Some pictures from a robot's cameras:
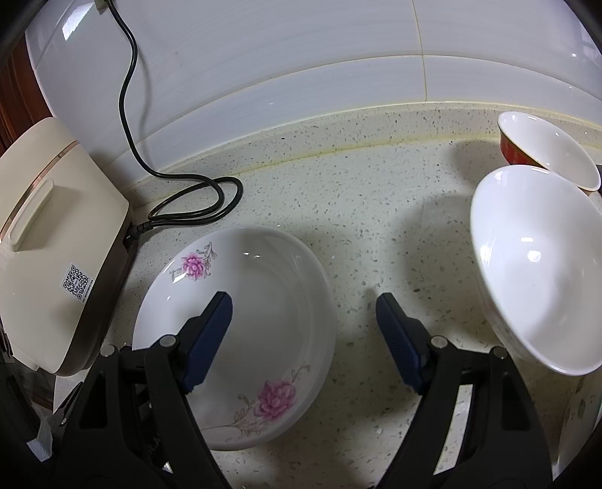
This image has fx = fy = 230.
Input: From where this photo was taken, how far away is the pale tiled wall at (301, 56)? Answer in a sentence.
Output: It's 17.5 cm away.
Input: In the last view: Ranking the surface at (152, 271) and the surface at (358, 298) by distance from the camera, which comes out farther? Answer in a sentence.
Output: The farther one is the surface at (152, 271).
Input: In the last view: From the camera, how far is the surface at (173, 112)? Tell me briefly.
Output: 22.2 cm or so.
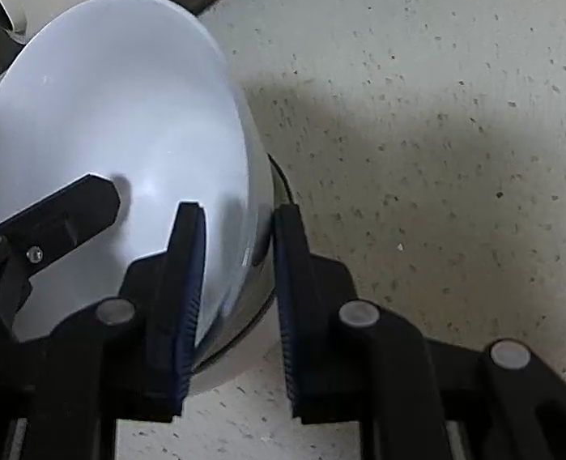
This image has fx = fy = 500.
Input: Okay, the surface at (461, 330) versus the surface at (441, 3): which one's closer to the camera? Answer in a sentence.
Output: Pretty sure it's the surface at (461, 330).
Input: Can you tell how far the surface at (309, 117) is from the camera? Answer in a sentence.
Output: It's about 24.6 cm away.
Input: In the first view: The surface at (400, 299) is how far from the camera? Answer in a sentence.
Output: That's 11.7 cm.
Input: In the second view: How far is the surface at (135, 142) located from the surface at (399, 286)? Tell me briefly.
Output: Roughly 10.8 cm in a straight line.
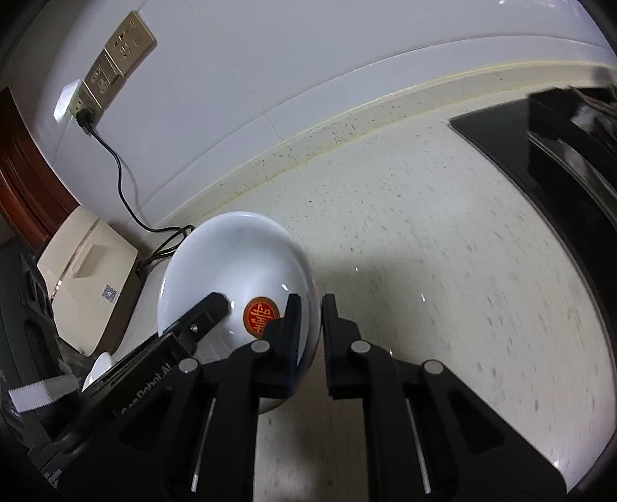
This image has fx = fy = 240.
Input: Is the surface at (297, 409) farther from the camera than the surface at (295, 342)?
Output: Yes.
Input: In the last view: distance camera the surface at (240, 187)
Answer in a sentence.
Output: That's 36.7 cm.
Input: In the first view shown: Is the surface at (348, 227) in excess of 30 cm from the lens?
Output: No.
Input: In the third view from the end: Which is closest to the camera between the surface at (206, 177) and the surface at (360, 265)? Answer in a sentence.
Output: Pretty sure it's the surface at (360, 265).
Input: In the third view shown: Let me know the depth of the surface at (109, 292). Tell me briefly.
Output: Roughly 29.5 cm from the viewpoint.
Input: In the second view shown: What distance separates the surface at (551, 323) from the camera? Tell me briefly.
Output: Roughly 15.4 cm.
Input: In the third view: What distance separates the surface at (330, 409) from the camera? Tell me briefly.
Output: Somewhere near 11.2 cm.
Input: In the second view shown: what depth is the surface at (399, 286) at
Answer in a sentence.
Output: The surface at (399, 286) sits about 18.2 cm away.
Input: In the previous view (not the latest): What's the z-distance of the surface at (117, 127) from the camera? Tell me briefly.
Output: About 15.9 cm from the camera.
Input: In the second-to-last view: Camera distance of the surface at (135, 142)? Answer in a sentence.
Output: Its depth is about 16.0 cm.
